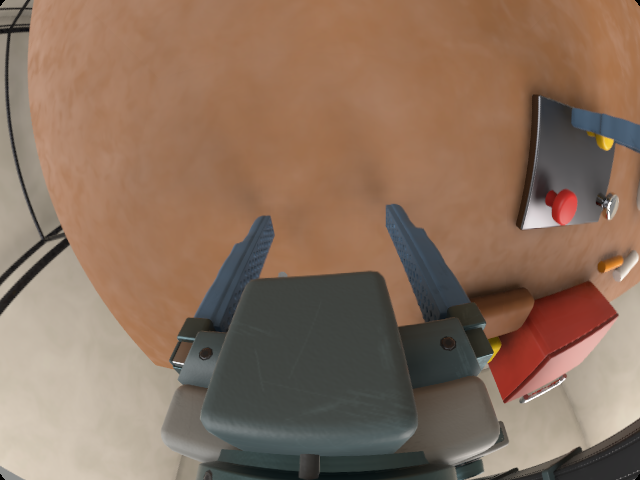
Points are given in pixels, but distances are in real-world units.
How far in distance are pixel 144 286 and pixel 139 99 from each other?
0.718 ft

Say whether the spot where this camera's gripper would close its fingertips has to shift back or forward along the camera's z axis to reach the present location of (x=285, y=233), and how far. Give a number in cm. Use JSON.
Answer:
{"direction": "forward", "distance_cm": 2.9}

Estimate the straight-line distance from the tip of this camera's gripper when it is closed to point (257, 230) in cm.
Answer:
5.1

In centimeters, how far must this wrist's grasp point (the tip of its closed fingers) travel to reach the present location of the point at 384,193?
4.9

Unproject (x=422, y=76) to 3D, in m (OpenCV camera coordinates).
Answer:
(0.072, -0.115, 0.129)

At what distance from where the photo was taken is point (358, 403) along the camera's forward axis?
26mm

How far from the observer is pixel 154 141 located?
155 mm

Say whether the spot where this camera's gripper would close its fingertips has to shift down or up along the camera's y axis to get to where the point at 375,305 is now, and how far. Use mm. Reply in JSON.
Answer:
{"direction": "down", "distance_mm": 26}

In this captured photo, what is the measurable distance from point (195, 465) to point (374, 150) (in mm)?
2780

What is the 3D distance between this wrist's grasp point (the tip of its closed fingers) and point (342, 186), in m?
0.029

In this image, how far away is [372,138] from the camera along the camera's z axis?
156 mm

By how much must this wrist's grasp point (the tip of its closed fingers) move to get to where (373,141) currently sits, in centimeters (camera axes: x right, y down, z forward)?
(3.2, -5.6, -1.1)

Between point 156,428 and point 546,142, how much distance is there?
262.0cm

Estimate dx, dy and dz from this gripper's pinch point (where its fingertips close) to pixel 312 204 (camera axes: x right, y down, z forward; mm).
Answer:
(-12, -13, 16)

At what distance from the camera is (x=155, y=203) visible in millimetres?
185

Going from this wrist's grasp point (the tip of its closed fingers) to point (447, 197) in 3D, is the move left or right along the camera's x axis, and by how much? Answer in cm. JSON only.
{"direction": "right", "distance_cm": 9.9}

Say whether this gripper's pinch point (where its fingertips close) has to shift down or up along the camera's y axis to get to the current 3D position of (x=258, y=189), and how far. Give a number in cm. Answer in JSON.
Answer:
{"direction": "up", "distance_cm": 2.5}

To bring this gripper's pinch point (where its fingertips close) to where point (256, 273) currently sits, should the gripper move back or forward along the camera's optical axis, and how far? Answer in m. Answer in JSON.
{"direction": "back", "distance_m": 0.039}

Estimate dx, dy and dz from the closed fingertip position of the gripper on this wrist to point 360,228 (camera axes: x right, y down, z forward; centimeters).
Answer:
(2.7, 0.5, 2.5)

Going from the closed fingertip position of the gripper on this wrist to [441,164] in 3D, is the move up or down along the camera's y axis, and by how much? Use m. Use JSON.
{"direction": "up", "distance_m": 0.044}
